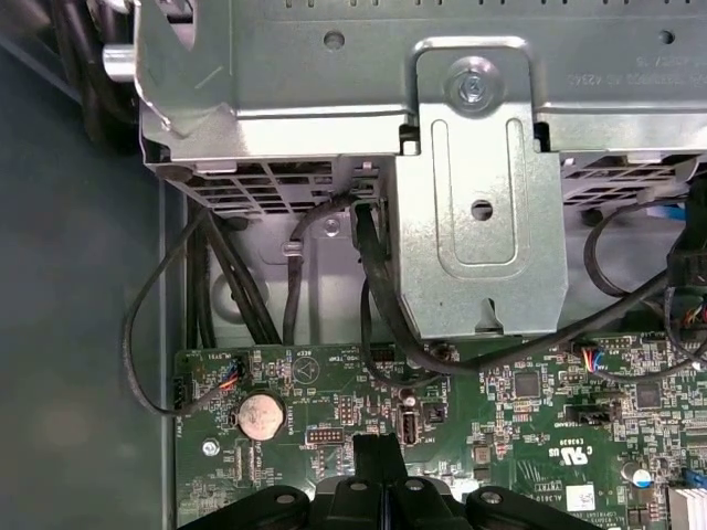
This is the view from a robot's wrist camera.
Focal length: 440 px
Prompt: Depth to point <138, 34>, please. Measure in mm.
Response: About 65 mm

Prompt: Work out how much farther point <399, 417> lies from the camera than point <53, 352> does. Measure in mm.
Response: About 77 mm

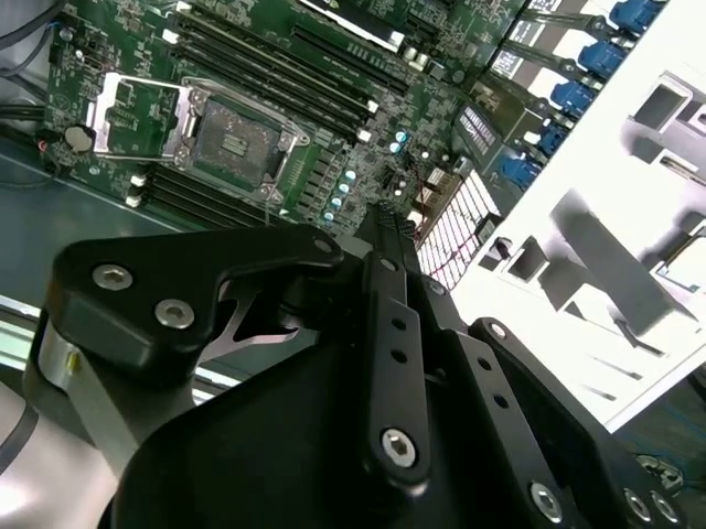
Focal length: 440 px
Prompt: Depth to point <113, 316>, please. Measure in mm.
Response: About 67 mm

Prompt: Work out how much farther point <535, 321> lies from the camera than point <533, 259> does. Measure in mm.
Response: About 78 mm

